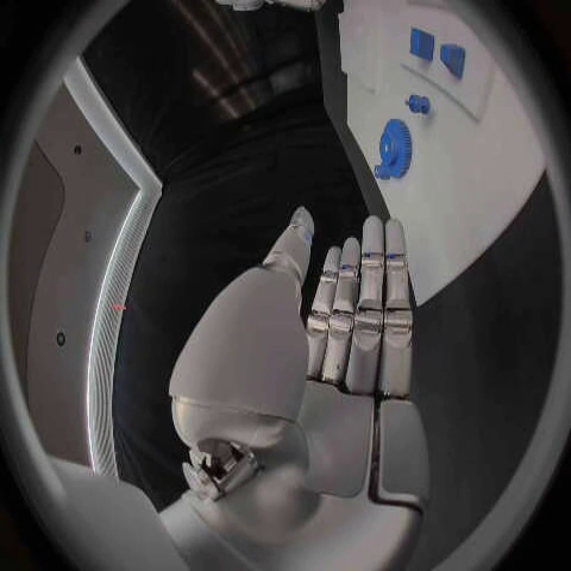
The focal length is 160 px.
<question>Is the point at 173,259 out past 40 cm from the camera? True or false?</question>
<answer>true</answer>
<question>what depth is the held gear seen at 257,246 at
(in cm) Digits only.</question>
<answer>held gear not visible</answer>
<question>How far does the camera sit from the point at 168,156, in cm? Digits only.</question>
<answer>105.7</answer>
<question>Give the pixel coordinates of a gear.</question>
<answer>393,150</answer>
